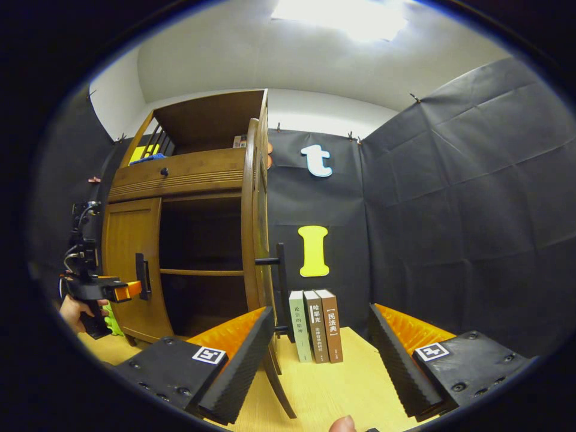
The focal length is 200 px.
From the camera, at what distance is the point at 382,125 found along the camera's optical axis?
1074 mm

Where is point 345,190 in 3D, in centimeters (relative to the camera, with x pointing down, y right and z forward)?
(-19.4, 38.0, 121.8)

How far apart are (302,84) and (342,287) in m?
2.75

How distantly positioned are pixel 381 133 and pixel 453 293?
1164 millimetres

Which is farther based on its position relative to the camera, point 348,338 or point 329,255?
point 329,255

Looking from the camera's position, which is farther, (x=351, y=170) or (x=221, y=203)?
(x=351, y=170)

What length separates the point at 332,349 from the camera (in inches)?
16.99

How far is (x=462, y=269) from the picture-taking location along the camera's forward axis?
0.48 m

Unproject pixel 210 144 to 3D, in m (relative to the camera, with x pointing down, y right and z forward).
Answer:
(-0.476, -0.474, 1.005)

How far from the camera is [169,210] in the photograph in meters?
0.60

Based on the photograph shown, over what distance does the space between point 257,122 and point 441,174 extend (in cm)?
82.5

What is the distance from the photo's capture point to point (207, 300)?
0.72 m

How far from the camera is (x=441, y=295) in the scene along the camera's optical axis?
0.55 meters

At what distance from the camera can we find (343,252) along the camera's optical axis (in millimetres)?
1088

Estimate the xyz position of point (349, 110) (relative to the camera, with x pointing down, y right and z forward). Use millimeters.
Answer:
(-1596, 750, 2092)

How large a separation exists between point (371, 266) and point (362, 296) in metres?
0.22

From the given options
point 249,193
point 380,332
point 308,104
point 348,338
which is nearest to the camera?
point 380,332

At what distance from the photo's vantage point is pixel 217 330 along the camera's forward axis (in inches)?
3.84

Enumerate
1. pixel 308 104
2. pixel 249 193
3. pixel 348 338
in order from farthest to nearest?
pixel 308 104 → pixel 348 338 → pixel 249 193

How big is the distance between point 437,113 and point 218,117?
1117 millimetres

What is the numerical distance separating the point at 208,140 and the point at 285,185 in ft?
1.92

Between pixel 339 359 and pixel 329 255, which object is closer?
pixel 339 359

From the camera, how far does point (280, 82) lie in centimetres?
204.9
